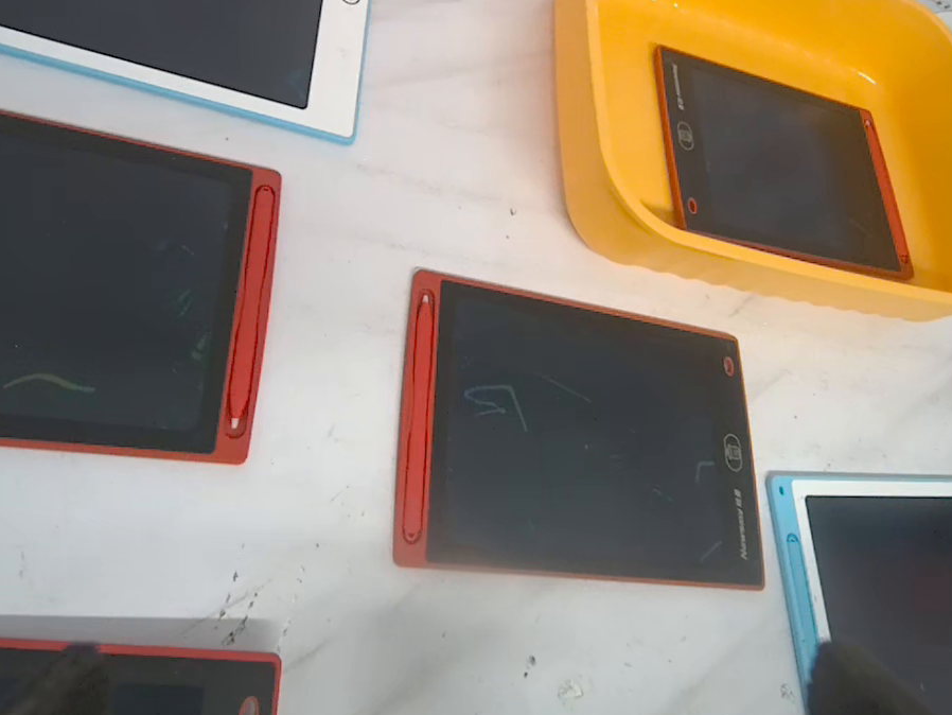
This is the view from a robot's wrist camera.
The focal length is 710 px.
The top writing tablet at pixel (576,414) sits 398 millimeters from the camera.
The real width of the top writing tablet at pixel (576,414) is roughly 140 millimeters.
